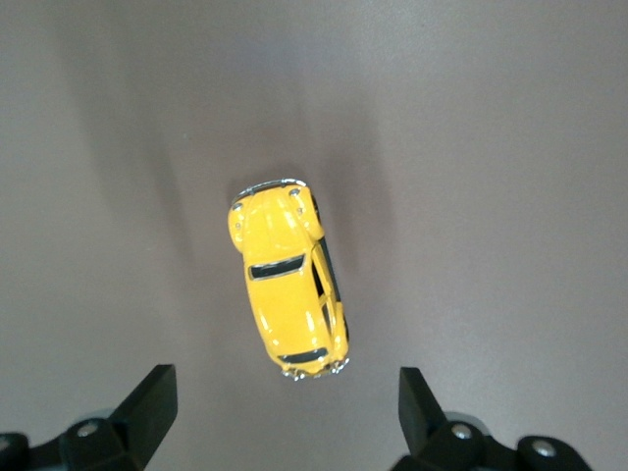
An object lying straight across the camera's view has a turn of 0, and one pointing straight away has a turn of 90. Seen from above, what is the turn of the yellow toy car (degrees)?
76

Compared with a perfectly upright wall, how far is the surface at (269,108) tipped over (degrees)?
90

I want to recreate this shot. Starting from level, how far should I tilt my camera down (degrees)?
77

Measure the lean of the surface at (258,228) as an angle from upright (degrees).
76

